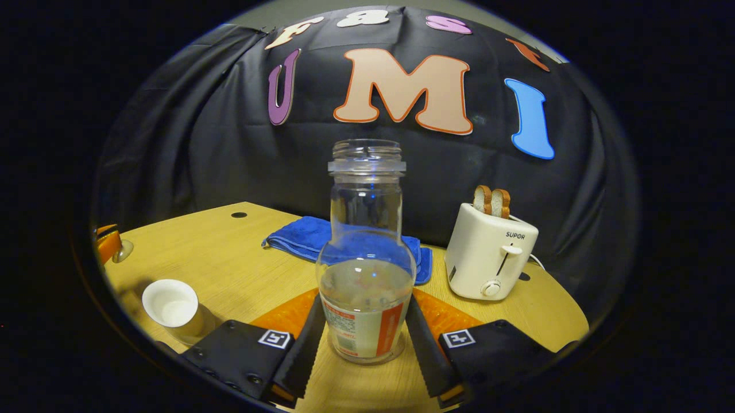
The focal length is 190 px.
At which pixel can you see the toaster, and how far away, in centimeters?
(488, 261), 23.0 centimeters

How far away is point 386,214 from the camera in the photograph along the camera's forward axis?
0.088 metres

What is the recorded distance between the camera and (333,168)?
88 mm

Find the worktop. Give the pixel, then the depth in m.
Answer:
(229, 269), 0.247 m

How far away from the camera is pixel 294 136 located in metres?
0.507

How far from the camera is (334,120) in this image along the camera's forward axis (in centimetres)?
46.0

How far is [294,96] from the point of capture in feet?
1.512

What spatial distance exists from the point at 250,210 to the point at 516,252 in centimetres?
78.4

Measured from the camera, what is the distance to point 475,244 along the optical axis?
24.6 centimetres

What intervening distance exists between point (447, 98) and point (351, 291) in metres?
0.521

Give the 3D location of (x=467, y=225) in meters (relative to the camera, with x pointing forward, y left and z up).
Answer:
(0.300, -0.180, -0.030)

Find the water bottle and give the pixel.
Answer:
(366, 258)

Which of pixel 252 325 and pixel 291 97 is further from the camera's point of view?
pixel 291 97

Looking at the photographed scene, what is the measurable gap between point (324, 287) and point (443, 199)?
0.425 meters

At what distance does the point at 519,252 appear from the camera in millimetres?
200

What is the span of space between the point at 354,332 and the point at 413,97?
0.535 meters

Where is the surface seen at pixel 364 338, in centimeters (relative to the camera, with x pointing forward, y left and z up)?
(8.7, 0.2, -8.8)

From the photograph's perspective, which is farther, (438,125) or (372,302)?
(438,125)

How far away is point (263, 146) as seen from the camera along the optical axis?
55.2 centimetres

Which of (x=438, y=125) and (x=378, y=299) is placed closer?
(x=378, y=299)
